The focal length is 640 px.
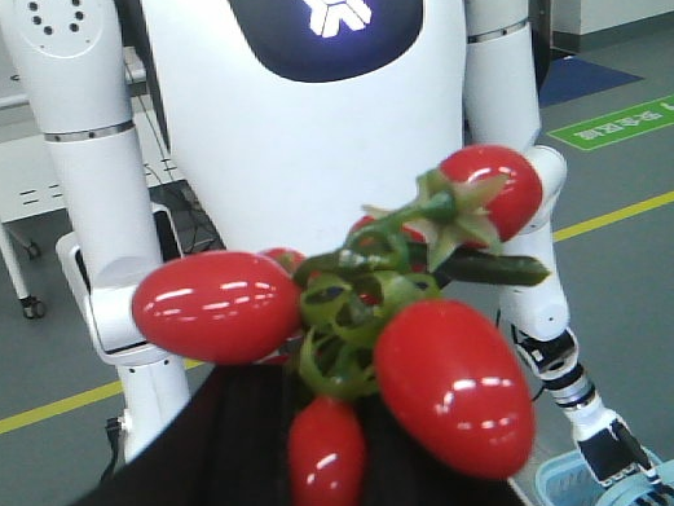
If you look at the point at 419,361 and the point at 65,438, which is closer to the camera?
the point at 419,361

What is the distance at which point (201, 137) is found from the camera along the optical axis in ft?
1.86

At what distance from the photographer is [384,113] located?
1.857 ft

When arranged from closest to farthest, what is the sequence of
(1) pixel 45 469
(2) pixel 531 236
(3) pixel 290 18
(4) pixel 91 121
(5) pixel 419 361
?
1. (5) pixel 419 361
2. (3) pixel 290 18
3. (4) pixel 91 121
4. (2) pixel 531 236
5. (1) pixel 45 469

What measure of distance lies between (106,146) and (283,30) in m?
0.20

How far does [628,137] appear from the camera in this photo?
2946 mm

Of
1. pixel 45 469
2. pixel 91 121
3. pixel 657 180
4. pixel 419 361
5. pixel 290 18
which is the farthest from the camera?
pixel 657 180

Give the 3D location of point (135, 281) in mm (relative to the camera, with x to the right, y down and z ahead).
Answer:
(-200, 28, 630)

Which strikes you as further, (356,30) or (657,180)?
(657,180)

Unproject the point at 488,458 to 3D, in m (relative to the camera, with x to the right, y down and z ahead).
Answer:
(0.019, 0.025, 0.080)

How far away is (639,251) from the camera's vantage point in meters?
2.13

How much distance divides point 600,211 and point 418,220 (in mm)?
2500

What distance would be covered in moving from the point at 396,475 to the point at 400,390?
0.038 ft

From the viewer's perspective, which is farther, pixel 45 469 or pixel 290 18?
pixel 45 469

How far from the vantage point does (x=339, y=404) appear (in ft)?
0.32

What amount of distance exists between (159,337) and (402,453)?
4.6 cm

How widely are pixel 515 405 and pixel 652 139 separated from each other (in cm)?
317.2

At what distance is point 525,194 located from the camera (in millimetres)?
123

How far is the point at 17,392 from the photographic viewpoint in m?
2.01

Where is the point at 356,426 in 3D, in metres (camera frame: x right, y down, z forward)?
(0.003, 0.026, 0.096)

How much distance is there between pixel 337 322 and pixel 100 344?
1.884 feet

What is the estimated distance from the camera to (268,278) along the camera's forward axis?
10.4cm

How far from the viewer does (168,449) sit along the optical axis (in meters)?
0.09
